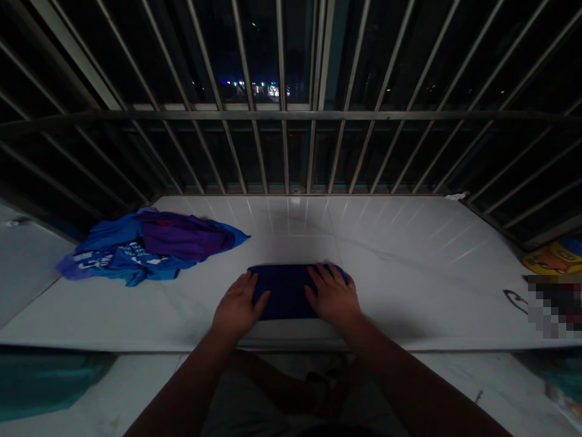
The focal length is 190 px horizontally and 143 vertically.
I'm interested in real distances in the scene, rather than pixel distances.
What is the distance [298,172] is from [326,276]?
64.0cm

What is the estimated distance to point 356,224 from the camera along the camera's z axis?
1.039 meters

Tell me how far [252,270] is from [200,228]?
258 mm

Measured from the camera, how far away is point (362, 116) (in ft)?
1.920

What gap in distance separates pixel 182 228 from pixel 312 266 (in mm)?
435

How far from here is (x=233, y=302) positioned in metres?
0.453

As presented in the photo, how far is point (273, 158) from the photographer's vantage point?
88.6 cm

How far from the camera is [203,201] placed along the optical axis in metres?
0.998

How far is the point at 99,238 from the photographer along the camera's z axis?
0.589 metres

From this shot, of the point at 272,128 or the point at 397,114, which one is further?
the point at 272,128

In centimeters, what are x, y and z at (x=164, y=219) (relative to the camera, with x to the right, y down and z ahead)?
(-40.8, 0.5, 62.1)

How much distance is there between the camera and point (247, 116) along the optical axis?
0.597 metres

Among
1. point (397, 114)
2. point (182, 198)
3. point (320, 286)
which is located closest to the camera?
point (320, 286)

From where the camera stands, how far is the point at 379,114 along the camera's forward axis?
0.584 meters

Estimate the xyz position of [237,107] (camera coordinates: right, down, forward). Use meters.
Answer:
(-0.176, -0.486, 0.606)

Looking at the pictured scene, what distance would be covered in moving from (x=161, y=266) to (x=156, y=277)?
4.8 cm

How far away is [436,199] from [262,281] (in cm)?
93.1

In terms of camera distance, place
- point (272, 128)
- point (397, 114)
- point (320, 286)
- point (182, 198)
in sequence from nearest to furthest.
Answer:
point (320, 286) → point (397, 114) → point (272, 128) → point (182, 198)

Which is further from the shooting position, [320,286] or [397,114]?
[397,114]

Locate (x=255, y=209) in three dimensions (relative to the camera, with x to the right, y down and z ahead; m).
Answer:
(-0.193, -0.064, 1.026)

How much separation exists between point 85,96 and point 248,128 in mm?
467

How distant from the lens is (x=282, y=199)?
95.8cm
